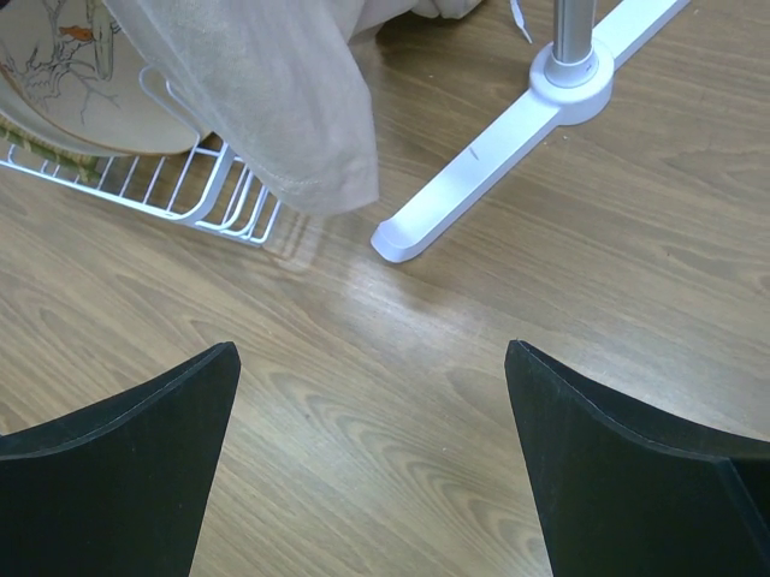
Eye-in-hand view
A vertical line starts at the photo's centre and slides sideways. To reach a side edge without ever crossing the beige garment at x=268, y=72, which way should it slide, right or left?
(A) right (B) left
(A) right
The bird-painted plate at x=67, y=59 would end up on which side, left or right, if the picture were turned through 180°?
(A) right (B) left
(A) right
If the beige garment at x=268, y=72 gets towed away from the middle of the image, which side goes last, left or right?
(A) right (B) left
(A) right
